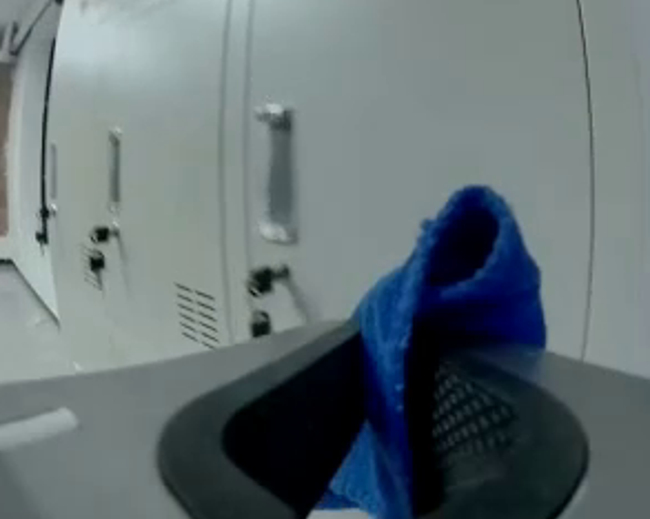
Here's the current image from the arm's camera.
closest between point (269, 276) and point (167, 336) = point (269, 276)
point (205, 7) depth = 271 millimetres
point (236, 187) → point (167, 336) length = 219 millimetres
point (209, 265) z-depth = 328 millimetres
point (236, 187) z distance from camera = 288 millimetres
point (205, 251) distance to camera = 328 millimetres
